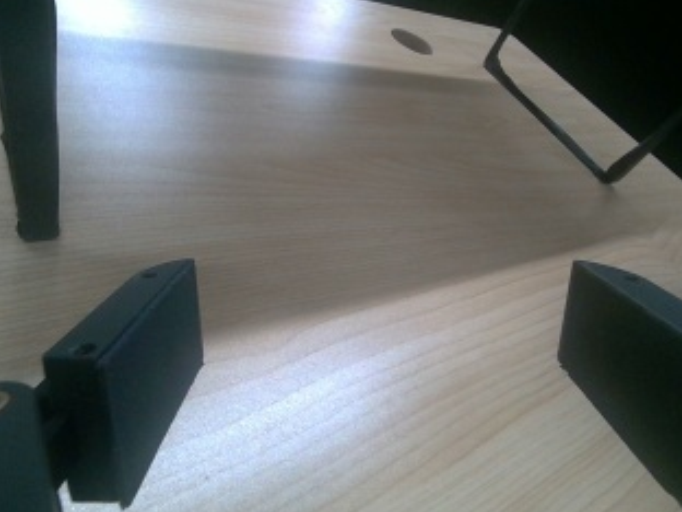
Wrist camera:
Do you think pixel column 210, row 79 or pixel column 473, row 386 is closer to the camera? pixel column 473, row 386
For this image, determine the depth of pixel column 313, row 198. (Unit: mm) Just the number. 258
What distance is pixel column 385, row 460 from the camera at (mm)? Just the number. 172
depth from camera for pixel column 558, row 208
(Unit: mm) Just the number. 357
